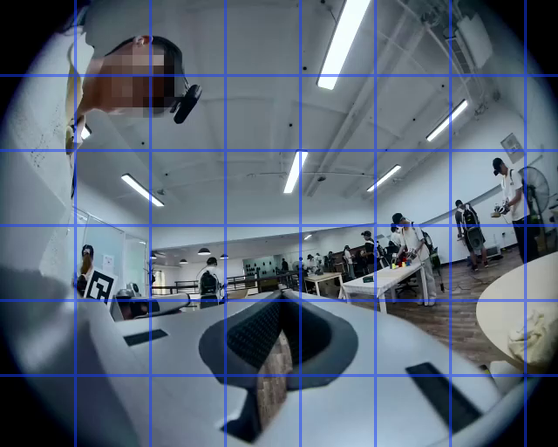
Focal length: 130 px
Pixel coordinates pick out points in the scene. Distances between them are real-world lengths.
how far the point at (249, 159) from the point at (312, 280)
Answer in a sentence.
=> The distance separating the point at (249, 159) and the point at (312, 280) is roughly 3.9 m.
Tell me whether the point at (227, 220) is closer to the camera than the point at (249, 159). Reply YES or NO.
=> NO
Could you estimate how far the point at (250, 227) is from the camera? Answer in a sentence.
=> The point at (250, 227) sits 4.4 m from the camera.
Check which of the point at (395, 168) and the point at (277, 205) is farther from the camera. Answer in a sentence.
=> Of the point at (395, 168) and the point at (277, 205), the one farther from the camera is the point at (277, 205).
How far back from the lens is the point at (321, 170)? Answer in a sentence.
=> The camera depth at the point at (321, 170) is 3.8 m.
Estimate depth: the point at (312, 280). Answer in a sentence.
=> Relative to the camera, the point at (312, 280) sits at a depth of 3.7 m.
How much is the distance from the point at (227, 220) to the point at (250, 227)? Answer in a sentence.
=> Taking depth into account, the point at (227, 220) and the point at (250, 227) are 0.9 m apart.
